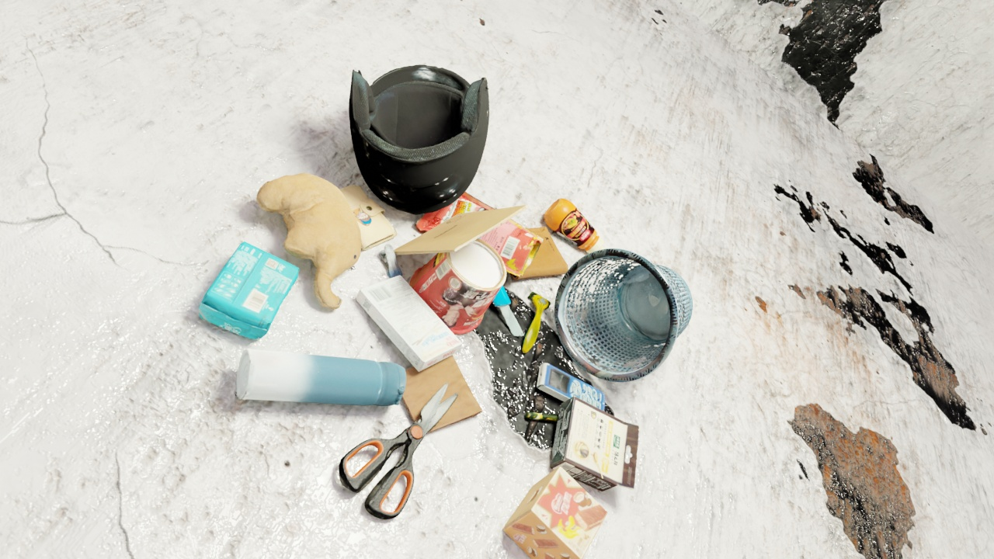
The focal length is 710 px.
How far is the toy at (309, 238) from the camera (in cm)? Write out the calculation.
Opposite edges: (265, 182), (340, 305)
True size across the line of sight ≈ 21.7 cm
Size in the image = √((340 - 265)² + (305 - 182)²) = 144 px
Depth = focal length · true size / size in the image = 710 · 21.7 / 144 = 107.0 cm
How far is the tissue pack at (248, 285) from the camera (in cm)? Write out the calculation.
Opposite edges: (268, 252), (224, 330)
True size across the line of sight ≈ 12.1 cm
Size in the image = √((268 - 224)² + (330 - 252)²) = 90 px
Depth = focal length · true size / size in the image = 710 · 12.1 / 90 = 95.5 cm
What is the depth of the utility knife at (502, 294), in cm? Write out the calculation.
Opposite edges: (497, 255), (521, 337)
True size across the line of sight ≈ 14.5 cm
Size in the image = √((521 - 497)² + (337 - 255)²) = 85 px
Depth = focal length · true size / size in the image = 710 · 14.5 / 85 = 121.1 cm
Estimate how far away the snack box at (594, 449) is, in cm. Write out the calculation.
Opposite edges: (593, 406), (593, 488)
True size across the line of sight ≈ 12.8 cm
Size in the image = 488 - 406 = 82 px
Depth = focal length · true size / size in the image = 710 · 12.8 / 82 = 110.8 cm
